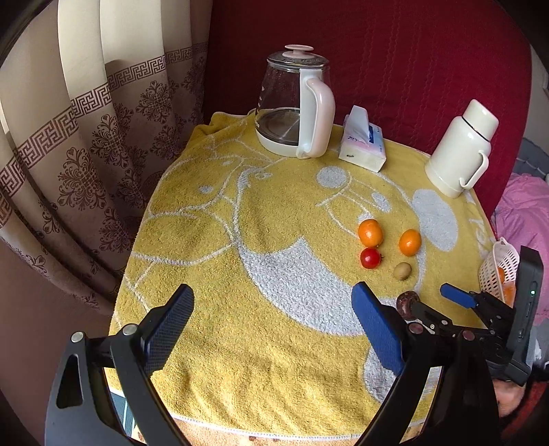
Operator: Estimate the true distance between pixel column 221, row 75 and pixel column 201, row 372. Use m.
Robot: 1.028
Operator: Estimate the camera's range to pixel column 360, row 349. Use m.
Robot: 0.207
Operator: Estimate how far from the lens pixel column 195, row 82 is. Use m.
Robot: 0.652
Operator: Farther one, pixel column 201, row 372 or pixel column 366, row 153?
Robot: pixel column 366, row 153
